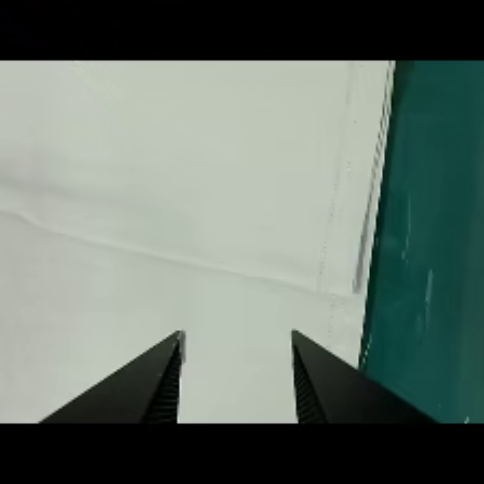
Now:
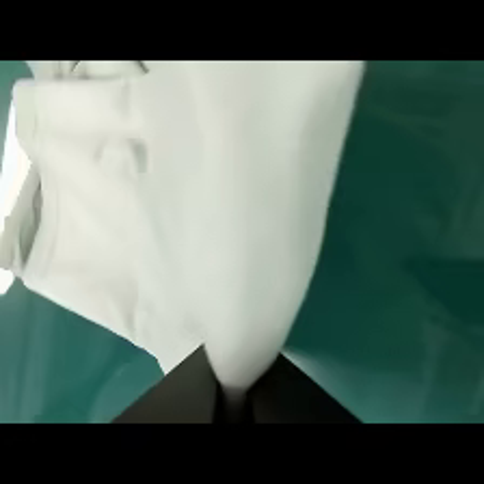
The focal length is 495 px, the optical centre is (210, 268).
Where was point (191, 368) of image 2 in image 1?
on the gripper
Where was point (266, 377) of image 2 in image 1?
on the gripper
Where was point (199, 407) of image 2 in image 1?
on the gripper
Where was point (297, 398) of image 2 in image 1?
on the gripper
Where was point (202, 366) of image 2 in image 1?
on the gripper
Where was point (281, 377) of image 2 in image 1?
on the gripper
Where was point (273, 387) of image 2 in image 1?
on the gripper
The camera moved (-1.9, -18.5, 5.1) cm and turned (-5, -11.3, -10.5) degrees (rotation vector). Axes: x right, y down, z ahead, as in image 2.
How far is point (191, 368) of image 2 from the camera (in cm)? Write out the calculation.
Match in image 1: it moves with the camera, so can't triangulate
Depth by eye ≈ 13.3 cm
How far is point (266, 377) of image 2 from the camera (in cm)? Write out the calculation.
Match in image 1: it moves with the camera, so can't triangulate
Depth by eye ≈ 12.7 cm
